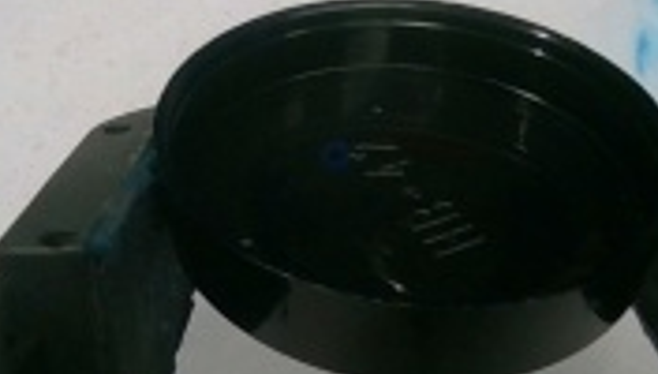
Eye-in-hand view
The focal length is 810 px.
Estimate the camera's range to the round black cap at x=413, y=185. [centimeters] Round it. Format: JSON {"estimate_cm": 9}
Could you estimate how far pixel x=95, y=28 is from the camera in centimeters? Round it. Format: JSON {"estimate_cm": 18}
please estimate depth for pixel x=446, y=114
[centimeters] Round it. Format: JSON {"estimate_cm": 10}
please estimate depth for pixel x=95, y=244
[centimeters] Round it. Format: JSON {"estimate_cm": 7}
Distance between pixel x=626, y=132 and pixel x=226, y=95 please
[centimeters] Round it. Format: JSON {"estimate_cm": 4}
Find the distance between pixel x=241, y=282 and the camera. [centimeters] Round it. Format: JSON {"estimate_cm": 7}
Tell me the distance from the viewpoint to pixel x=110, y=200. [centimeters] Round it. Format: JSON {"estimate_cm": 7}
